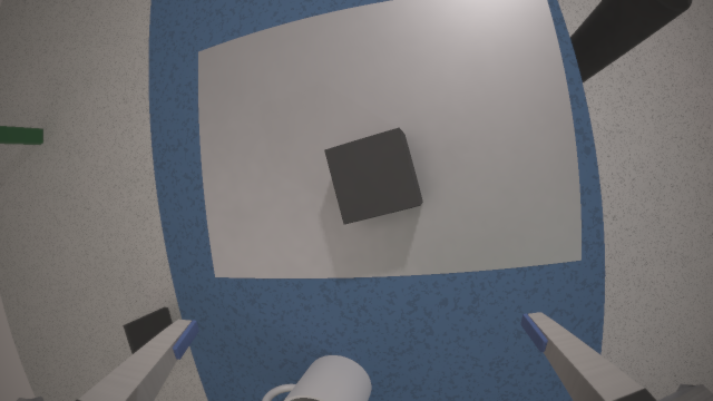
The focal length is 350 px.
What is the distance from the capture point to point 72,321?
179.9 cm

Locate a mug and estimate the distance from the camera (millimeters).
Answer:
(328, 382), 329 millimeters

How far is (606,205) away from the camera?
1.01 m

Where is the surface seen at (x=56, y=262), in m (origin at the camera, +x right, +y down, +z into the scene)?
(-2.151, 0.443, 1.796)

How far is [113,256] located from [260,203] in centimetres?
175.4

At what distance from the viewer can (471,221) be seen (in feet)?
1.12

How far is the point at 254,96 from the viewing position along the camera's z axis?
39.1cm

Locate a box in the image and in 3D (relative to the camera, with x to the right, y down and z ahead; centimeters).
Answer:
(373, 176), at (1.6, -2.2, 31.2)

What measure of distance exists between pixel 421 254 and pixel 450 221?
0.152 ft

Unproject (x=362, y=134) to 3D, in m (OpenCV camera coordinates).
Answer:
(0.007, -0.070, 0.363)

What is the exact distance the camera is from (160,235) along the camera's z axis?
1473 millimetres

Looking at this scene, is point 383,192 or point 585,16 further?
point 585,16

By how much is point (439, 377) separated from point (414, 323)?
0.08 meters

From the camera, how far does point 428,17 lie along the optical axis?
336 mm

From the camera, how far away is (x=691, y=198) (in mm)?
900

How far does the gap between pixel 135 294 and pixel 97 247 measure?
1.330 ft

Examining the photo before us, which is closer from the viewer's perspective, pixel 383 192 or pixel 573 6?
pixel 383 192

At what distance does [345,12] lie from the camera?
357 mm

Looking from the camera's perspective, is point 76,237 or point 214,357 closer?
point 214,357
